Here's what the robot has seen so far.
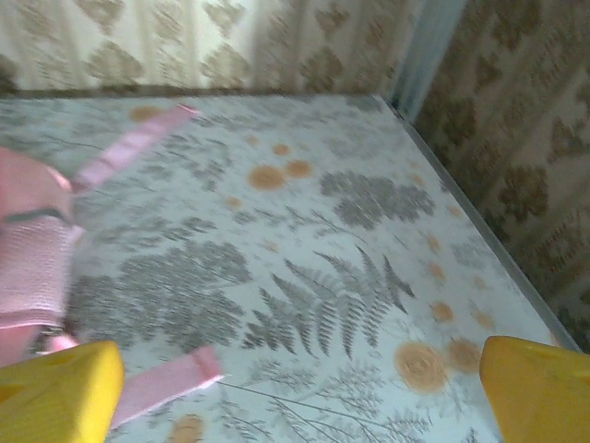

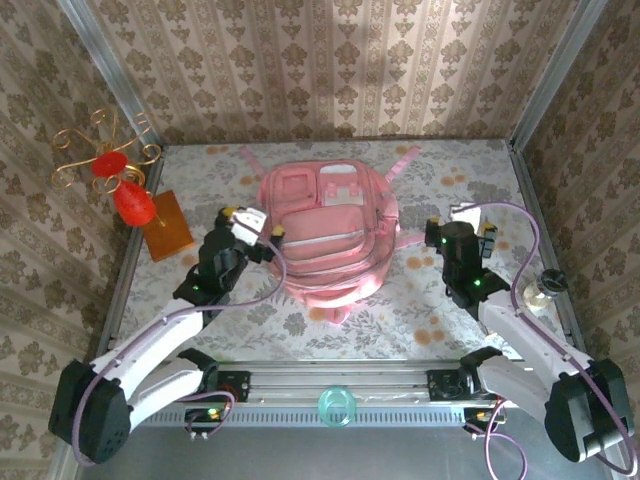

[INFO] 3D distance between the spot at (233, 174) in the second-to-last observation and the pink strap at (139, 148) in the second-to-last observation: 0.109 m.
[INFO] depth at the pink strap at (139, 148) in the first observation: 0.395 m.
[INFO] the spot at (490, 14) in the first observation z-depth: 0.424 m.
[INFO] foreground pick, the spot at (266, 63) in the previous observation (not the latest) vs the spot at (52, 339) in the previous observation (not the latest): The spot at (52, 339) in the previous observation (not the latest).
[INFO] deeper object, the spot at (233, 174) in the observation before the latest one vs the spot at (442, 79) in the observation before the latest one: The spot at (442, 79) in the observation before the latest one.
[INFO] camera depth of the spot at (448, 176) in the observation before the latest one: 0.443 m.
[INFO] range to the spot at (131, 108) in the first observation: 0.448 m.
